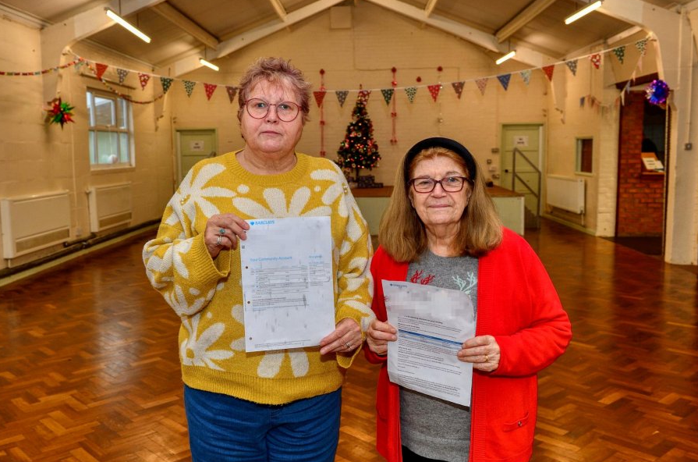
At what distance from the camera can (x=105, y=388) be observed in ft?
11.9

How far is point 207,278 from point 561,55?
11.4 metres

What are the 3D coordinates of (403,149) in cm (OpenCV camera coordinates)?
(118, -176, 1289)

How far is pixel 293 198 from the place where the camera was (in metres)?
1.43

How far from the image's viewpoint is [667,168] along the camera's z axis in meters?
7.63

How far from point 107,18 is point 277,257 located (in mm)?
7147

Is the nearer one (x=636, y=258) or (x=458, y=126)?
(x=636, y=258)

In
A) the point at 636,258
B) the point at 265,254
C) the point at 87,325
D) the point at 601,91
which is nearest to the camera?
the point at 265,254

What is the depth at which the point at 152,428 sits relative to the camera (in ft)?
10.1

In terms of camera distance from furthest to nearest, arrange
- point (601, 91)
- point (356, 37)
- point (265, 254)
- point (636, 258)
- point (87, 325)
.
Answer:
1. point (356, 37)
2. point (601, 91)
3. point (636, 258)
4. point (87, 325)
5. point (265, 254)

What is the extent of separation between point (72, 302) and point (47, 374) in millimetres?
2093

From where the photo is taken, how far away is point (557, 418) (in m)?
3.19

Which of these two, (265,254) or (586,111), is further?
(586,111)

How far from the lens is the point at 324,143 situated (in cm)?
1302

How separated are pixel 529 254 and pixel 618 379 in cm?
267

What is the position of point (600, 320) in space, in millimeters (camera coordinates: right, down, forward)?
(2109, 748, 5022)

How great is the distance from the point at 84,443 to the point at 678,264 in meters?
7.06

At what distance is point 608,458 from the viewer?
2.76 meters

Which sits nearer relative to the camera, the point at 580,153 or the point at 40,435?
the point at 40,435

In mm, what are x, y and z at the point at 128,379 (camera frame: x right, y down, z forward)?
(-1401, 943, 3768)

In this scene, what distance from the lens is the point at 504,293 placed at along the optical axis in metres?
1.47

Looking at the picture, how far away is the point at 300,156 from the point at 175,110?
12368 mm

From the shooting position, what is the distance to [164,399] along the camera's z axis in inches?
136
